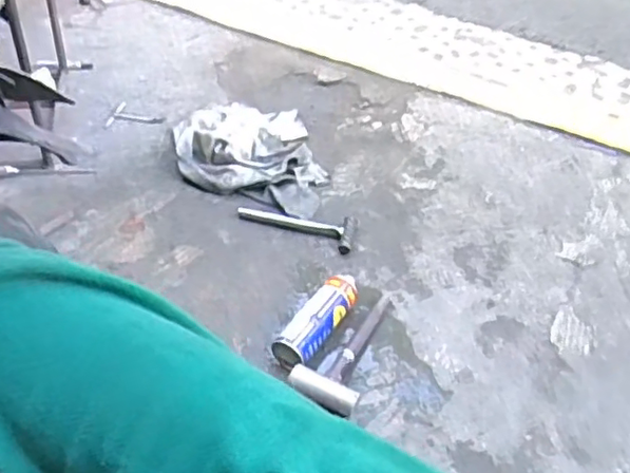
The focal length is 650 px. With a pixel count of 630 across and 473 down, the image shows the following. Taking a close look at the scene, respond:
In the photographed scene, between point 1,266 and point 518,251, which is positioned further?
point 518,251

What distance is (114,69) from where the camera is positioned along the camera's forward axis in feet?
6.106

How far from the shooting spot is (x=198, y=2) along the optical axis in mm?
2360

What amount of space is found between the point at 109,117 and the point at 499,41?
1.300 m

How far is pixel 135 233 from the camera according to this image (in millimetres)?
1350

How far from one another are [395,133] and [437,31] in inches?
29.46

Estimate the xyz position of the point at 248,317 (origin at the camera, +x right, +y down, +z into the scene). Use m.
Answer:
(-0.123, 0.151, 1.207)

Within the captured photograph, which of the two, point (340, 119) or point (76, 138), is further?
point (340, 119)

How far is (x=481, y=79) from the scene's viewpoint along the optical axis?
6.737ft

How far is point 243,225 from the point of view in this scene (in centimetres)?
137.2

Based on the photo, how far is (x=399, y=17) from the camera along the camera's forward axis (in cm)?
231.3

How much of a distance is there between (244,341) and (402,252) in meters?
0.397

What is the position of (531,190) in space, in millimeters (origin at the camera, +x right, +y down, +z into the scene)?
(517, -109, 1525)

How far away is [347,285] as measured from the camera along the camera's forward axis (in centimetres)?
118.4

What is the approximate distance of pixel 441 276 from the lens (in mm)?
1300

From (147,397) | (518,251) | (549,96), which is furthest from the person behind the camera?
(549,96)

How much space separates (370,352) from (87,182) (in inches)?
29.59

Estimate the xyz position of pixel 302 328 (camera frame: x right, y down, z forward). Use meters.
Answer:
(-0.021, 0.158, 1.101)

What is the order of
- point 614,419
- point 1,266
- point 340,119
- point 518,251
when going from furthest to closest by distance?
point 340,119
point 518,251
point 614,419
point 1,266

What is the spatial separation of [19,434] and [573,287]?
1229mm

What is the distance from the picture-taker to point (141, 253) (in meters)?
1.300

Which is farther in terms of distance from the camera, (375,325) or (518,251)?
(518,251)

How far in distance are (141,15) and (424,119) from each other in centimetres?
101.5
